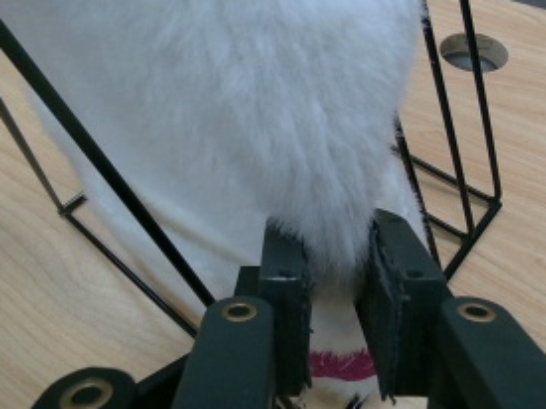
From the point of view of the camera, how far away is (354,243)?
0.09 meters

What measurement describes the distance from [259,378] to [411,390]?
0.04m

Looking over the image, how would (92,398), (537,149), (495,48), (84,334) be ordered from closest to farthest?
1. (92,398)
2. (84,334)
3. (537,149)
4. (495,48)

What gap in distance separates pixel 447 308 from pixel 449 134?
0.543 ft

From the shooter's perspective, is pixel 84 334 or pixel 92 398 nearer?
pixel 92 398

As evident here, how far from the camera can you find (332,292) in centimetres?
9.4

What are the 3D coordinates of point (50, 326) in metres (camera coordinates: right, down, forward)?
(-0.107, 0.059, 0.212)

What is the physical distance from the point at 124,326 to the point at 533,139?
0.851ft

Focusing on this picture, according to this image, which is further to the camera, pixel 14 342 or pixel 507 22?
pixel 507 22

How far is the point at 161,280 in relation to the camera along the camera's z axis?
218 millimetres

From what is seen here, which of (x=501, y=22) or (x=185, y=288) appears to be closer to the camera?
(x=185, y=288)

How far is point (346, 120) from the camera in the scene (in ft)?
0.27

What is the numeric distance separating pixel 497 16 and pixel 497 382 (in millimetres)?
371

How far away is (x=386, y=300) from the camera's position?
0.08m

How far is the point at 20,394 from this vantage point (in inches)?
7.64

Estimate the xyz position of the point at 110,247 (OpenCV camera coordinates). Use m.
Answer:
(-0.087, 0.023, 0.236)

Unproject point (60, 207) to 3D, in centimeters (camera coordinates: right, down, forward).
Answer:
(-12.1, 0.2, 25.2)

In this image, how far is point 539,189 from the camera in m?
0.24

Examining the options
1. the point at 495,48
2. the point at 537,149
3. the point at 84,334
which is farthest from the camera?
the point at 495,48

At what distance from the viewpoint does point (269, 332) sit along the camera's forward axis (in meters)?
0.06

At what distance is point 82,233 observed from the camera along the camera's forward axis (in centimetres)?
24.2

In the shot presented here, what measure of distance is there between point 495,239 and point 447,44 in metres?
0.17

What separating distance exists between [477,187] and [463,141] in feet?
0.12
